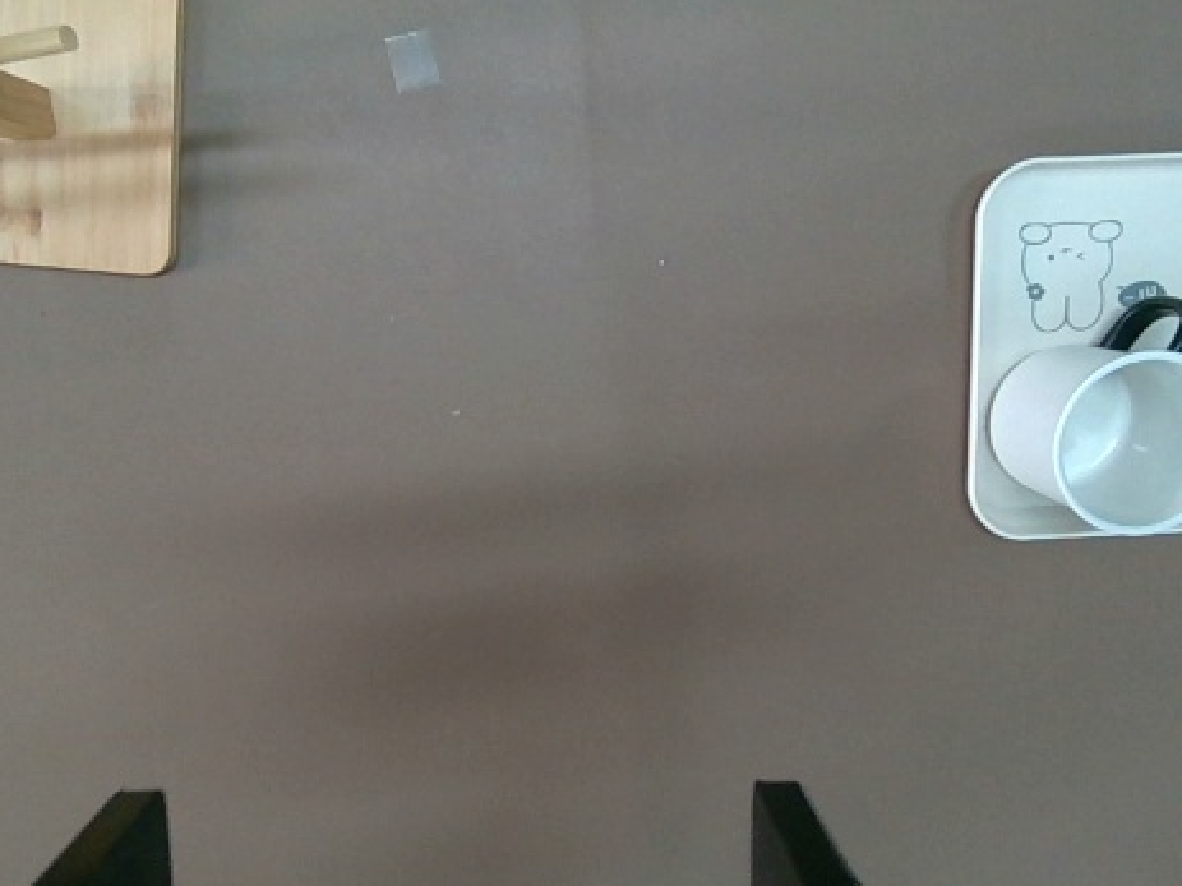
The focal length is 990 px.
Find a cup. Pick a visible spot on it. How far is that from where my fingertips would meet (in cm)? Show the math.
Where the fingertips would meet: pixel (466, 809), depth ≈ 16.4 cm
Cup: pixel (1114, 430), depth ≈ 58.0 cm
Ahead = object depth - fingertip depth = 58.0 - 16.4 = 41.6 cm
Right of the fingertips ≈ 35.6 cm
Down from the fingertips ≈ -6.5 cm
Total distance = √(ahead² + right² + down²) = √(41.6² + 35.6² + (-6.5)²) = 55.1 cm
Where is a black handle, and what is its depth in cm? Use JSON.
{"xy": [1142, 315], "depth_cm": 54.6}
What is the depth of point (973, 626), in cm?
59.8
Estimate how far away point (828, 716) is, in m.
0.606
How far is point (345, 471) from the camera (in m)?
0.573
